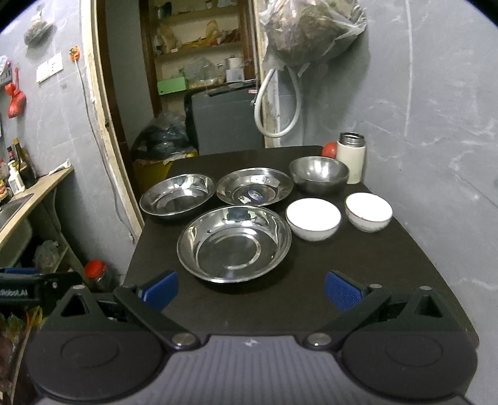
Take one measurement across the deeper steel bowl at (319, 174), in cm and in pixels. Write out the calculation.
True size ≈ 11.7 cm
Edges: (290, 176), (349, 176)
Size in pixels = 349 - 290 = 59 px
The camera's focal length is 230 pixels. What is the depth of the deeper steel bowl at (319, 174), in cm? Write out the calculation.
Distance from the camera = focal length * true size / size in pixels = 230 * 11.7 / 59 = 45.6 cm
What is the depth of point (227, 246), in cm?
34.8
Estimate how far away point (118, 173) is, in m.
0.933
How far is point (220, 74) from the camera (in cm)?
180.3
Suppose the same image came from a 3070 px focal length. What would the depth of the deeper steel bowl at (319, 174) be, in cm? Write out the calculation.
Distance from the camera = focal length * true size / size in pixels = 3070 * 11.7 / 59 = 608.8 cm
